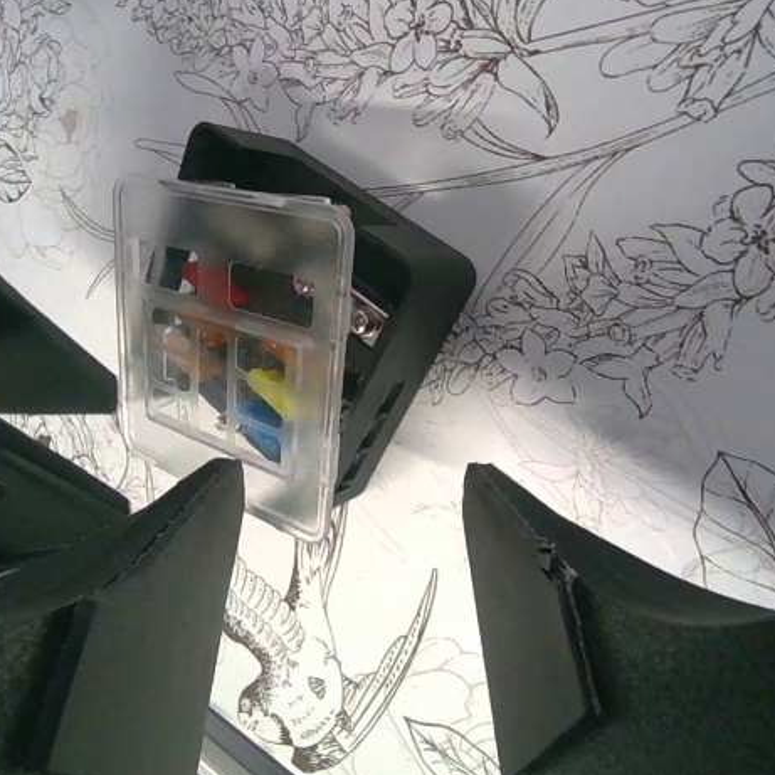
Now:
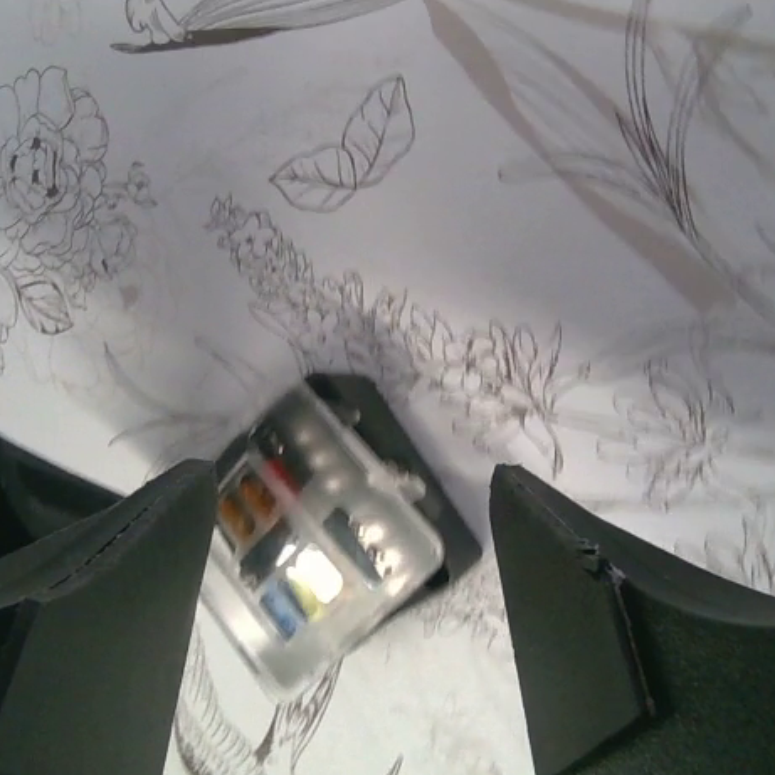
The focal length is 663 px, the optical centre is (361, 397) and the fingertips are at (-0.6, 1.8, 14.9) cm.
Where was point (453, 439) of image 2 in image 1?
[414, 135]
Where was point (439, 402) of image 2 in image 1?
[393, 93]
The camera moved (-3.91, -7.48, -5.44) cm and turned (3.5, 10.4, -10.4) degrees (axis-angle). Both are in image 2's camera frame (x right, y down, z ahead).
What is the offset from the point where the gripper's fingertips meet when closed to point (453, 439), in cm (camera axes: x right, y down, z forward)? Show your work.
In image 1: (414, 135)
Lens distortion: small
Without the rotation = (414, 135) rotated by (-3.5, -10.4, 10.4) degrees = (336, 184)
Parallax in y = 184 - 439 = -255 px
Pixels from centre = 184 - 397 = -213 px
Depth = (focal length * move down - pixels from centre * move ahead) / parallax = (663 * (-7.48) - (-213) * (-5.44)) / (-255) = (-4959.24 - 1158.72) / (-255) = -6117.96 / (-255) = 24.0 cm
Right of the camera = (x - centre x) * depth / focal length = (453 - 361) * 24.0 / 663 = 3.3 cm
Down from the camera = (y - centre y) * depth / focal length = (439 - 397) * 24.0 / 663 = 1.5 cm
Offset = (right, down, depth) - fingertips = (3.3, 1.5, 24.0) - (-0.6, 1.8, 14.9) = (3.9, -0.3, 9.1) cm
If I closed now, would that point be between the fingertips? no
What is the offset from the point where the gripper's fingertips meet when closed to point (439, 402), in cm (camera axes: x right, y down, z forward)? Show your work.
In image 1: (393, 93)
Lens distortion: small
Without the rotation = (393, 93) rotated by (-3.5, -10.4, 10.4) degrees = (323, 140)
Parallax in y = 140 - 402 = -262 px
Pixels from centre = 140 - 397 = -257 px
Depth = (focal length * move down - pixels from centre * move ahead) / parallax = (663 * (-7.48) - (-257) * (-5.44)) / (-262) = (-4959.24 - 1398.08) / (-262) = -6357.32 / (-262) = 24.3 cm
Right of the camera = (x - centre x) * depth / focal length = (439 - 361) * 24.3 / 663 = 2.9 cm
Down from the camera = (y - centre y) * depth / focal length = (402 - 397) * 24.3 / 663 = 0.2 cm
Offset = (right, down, depth) - fingertips = (2.9, 0.2, 24.3) - (-0.6, 1.8, 14.9) = (3.5, -1.6, 9.4) cm
If I closed now, would that point be between the fingertips? no
